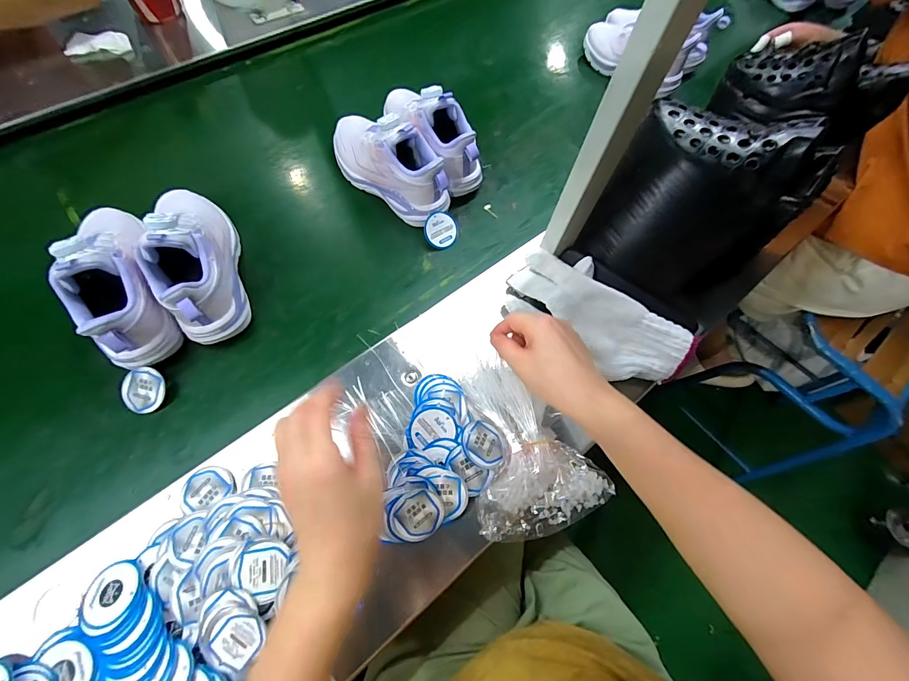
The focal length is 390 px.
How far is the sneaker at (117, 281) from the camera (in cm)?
44.0
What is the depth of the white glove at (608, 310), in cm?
44.3
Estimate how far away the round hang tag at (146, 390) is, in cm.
43.3
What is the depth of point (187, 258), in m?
0.420
